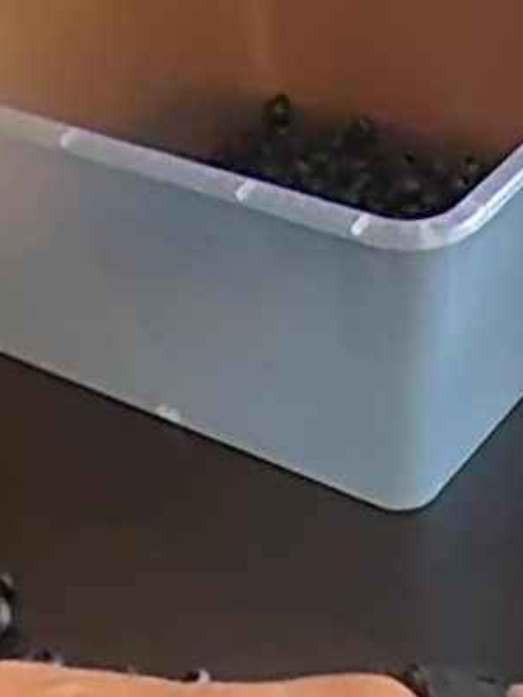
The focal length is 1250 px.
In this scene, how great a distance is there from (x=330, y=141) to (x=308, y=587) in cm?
25.8

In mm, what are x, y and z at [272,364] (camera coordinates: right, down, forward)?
(4, 6, 463)

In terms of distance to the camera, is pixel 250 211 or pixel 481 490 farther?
pixel 481 490

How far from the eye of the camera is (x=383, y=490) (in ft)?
1.57

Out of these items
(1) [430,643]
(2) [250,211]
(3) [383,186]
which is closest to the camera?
(2) [250,211]

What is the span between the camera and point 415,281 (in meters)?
0.40

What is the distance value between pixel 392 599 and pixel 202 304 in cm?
19.1

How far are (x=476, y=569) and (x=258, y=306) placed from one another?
225 millimetres

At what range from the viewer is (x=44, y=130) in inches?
17.69

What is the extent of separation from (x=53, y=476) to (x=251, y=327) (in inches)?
7.41

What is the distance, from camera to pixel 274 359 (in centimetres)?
46.1

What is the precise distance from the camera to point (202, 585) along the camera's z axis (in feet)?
1.96

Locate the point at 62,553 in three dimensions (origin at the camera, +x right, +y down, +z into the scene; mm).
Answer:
(-97, 100, 612)

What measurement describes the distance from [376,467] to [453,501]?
143mm

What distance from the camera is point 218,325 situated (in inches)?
18.29

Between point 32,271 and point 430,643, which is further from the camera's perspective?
point 430,643

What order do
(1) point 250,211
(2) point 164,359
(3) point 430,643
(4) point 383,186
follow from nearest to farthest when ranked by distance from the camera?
(1) point 250,211, (2) point 164,359, (3) point 430,643, (4) point 383,186

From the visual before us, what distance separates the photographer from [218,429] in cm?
51.5

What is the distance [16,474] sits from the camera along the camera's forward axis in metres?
0.60

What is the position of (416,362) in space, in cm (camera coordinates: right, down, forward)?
(5.3, 0.5, 42.8)

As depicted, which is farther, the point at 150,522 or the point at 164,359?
the point at 150,522

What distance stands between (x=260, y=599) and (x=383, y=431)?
167 mm

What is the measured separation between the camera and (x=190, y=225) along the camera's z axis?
0.43 m
